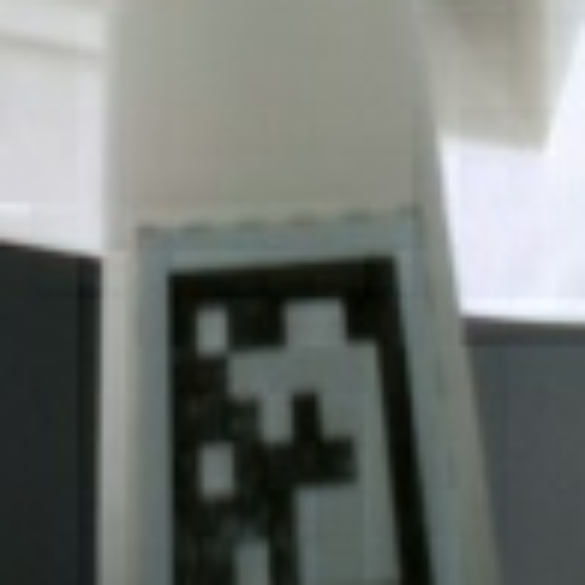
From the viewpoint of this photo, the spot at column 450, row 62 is 15.2 cm away.
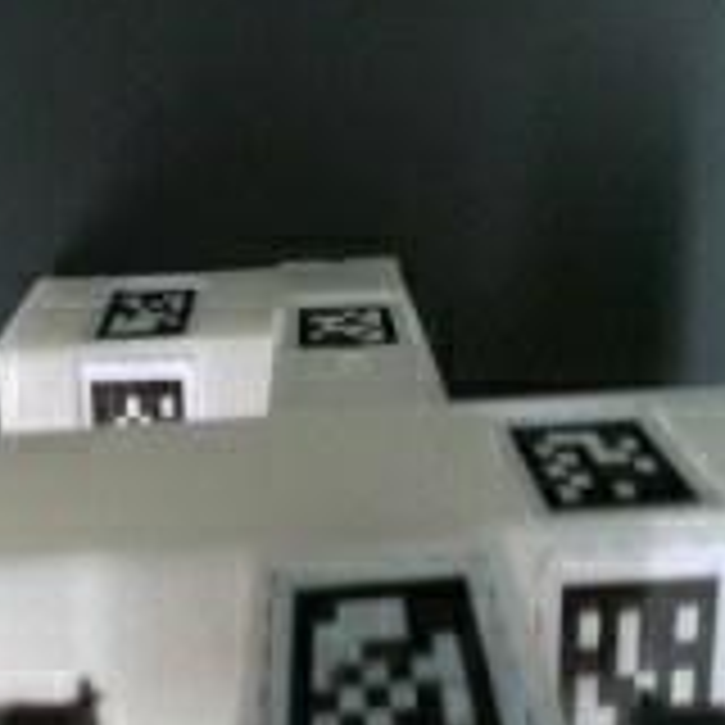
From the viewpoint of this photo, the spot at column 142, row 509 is 9.6 cm away.
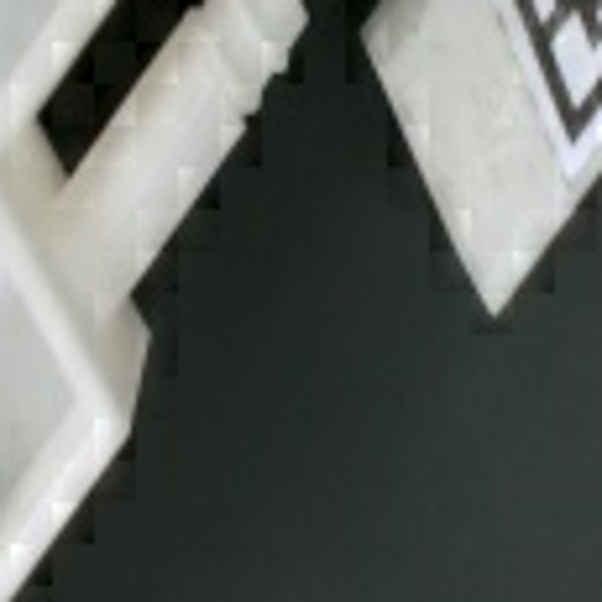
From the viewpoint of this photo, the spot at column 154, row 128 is 13.7 cm away.
